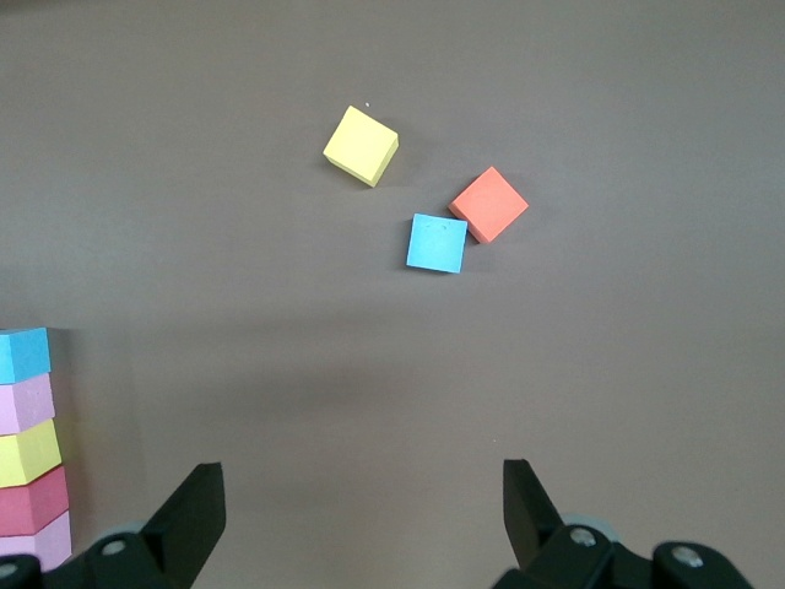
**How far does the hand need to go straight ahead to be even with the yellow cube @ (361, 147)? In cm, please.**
38.2 centimetres

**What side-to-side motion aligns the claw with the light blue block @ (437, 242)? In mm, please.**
right 61 millimetres

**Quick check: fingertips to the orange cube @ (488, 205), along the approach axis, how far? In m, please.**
0.377 metres

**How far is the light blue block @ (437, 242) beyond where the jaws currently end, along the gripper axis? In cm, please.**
37.9 centimetres

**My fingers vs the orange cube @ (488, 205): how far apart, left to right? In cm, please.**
right 11.8 centimetres

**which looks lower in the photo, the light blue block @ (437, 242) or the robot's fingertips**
the robot's fingertips

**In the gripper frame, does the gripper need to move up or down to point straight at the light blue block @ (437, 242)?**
up

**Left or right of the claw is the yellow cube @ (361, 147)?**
left

